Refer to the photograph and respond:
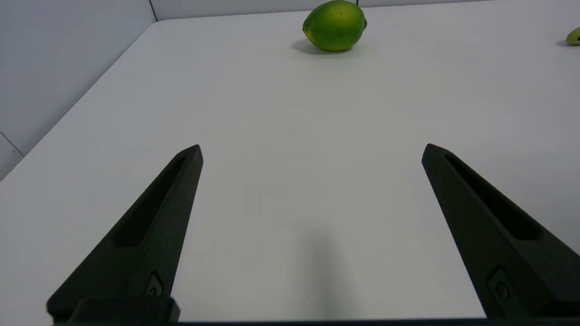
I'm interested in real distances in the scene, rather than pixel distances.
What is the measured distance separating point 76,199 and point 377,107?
305 millimetres

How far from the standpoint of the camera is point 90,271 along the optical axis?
66 mm

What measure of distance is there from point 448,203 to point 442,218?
125 millimetres

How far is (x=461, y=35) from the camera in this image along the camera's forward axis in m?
0.462

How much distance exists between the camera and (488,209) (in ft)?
0.275

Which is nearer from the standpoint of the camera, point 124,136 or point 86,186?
point 86,186

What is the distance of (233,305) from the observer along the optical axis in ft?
0.579

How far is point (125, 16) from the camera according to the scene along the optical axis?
494mm

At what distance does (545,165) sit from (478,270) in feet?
0.745

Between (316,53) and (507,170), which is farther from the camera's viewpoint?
(316,53)

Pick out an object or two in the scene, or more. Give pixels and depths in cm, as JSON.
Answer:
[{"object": "lime", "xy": [334, 25], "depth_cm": 39.0}]

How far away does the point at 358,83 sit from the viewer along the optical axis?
366 mm

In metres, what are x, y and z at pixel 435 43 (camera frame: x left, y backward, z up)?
(-0.217, -0.447, 0.191)

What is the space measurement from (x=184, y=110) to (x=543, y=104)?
400 mm

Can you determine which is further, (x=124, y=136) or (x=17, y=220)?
(x=124, y=136)

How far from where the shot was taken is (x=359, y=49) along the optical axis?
1.449 feet

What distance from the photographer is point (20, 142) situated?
0.996ft

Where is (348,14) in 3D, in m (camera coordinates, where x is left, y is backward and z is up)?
(-0.072, -0.389, 0.205)
